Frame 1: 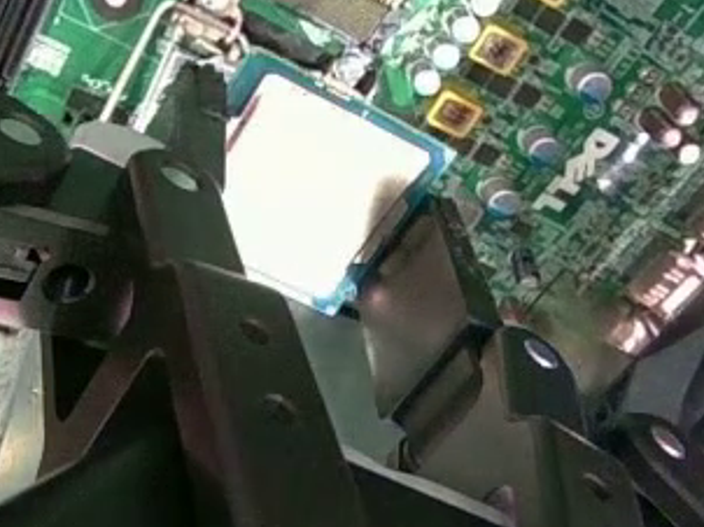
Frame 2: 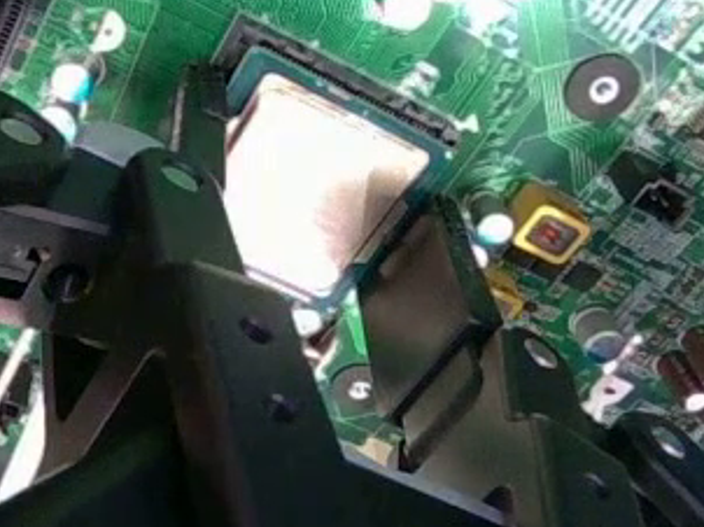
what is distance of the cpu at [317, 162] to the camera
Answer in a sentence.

It's 147 mm away.

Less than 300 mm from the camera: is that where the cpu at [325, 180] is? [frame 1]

Yes.

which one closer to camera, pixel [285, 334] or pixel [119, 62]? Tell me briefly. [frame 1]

Closer: pixel [285, 334]

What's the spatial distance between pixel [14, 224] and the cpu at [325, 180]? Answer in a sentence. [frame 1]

My estimate is 62 mm.

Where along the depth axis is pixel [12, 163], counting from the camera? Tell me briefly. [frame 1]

Depth: 96 mm.

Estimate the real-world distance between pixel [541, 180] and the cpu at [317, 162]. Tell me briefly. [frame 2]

Around 43 mm.

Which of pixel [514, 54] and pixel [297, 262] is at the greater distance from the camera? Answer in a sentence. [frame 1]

Pixel [514, 54] is deeper.

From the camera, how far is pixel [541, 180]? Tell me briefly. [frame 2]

About 166 mm.

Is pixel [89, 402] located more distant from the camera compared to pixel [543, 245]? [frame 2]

No.

